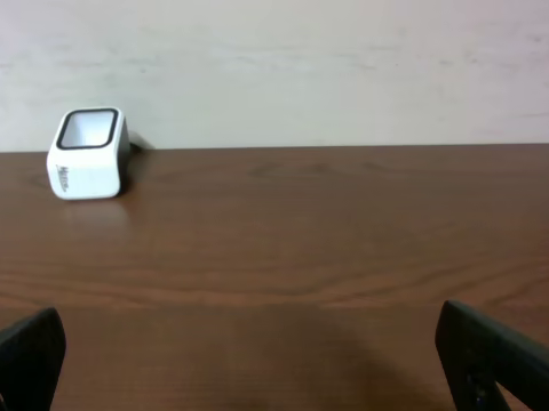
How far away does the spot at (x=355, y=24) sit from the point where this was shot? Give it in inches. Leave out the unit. 20.5
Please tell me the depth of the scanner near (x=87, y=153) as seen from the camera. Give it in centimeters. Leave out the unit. 43.4
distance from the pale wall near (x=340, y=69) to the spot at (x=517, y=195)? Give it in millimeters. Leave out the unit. 287
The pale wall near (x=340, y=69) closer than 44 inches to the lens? yes
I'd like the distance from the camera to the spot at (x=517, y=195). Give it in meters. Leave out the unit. 0.490
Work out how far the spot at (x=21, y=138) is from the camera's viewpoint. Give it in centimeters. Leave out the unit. 57.1
